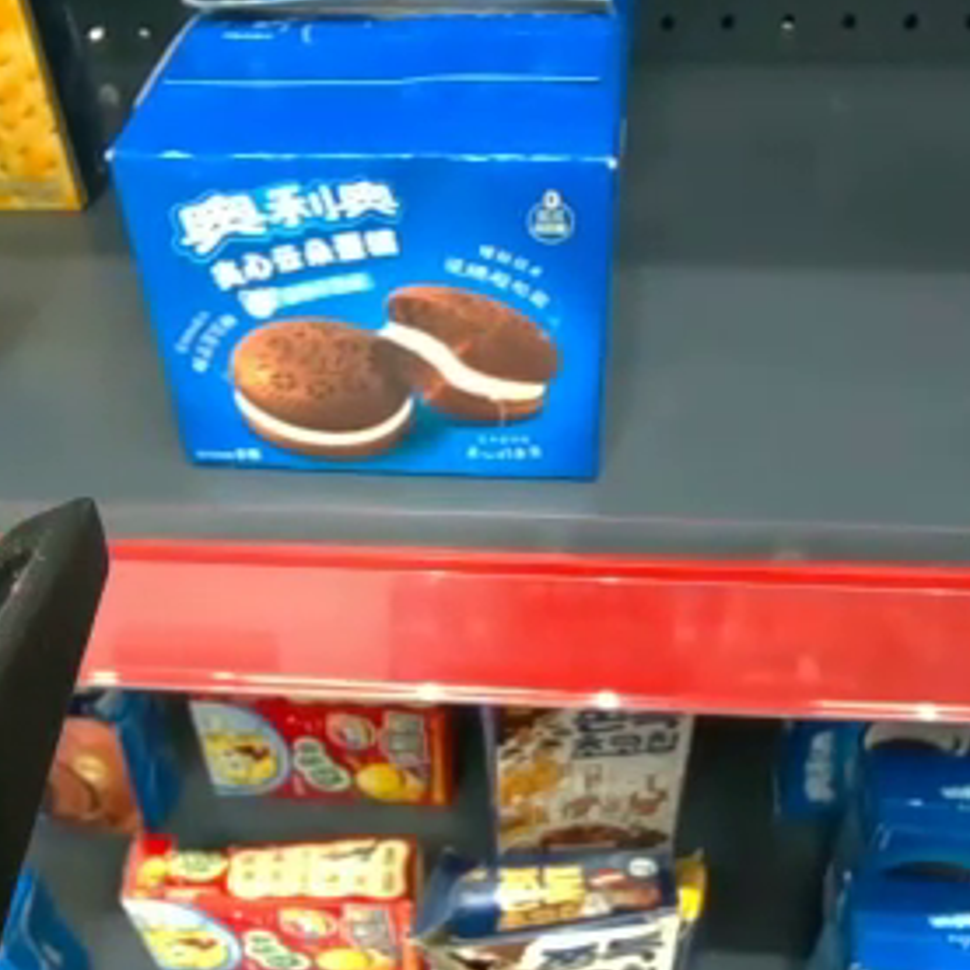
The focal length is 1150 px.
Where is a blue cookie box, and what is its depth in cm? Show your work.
Position in the image: (407, 138)
Endpoints: (130, 240), (610, 245)
Apparent size = √((610 − 130)² + (245 − 240)²) = 480 px
Real size ≈ 9.7 cm
Distance from the camera = focal length × real size ÷ apparent size = 1150 × 9.7 ÷ 480 = 23.2 cm
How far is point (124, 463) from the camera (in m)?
0.278
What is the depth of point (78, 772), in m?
0.635
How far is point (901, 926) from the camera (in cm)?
50.3
